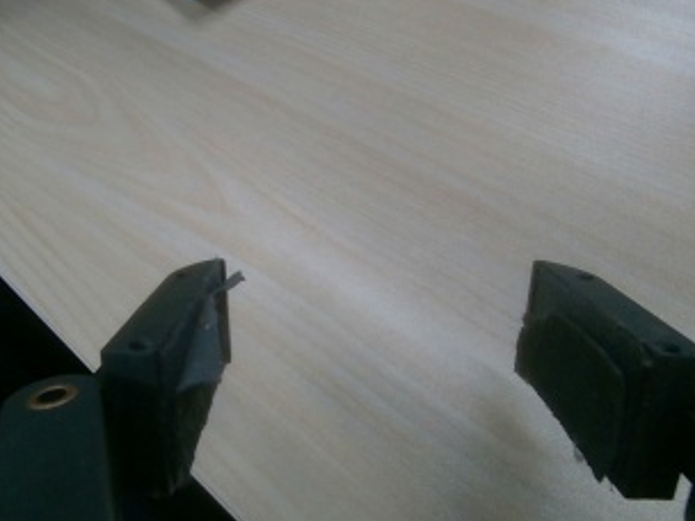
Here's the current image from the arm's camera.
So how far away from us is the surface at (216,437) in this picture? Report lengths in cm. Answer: 12.6 cm
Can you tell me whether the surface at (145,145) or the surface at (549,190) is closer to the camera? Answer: the surface at (549,190)
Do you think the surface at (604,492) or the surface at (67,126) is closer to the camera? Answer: the surface at (604,492)
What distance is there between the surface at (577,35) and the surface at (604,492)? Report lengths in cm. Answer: 15.5 cm
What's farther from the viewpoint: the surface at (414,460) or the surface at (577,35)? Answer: the surface at (577,35)
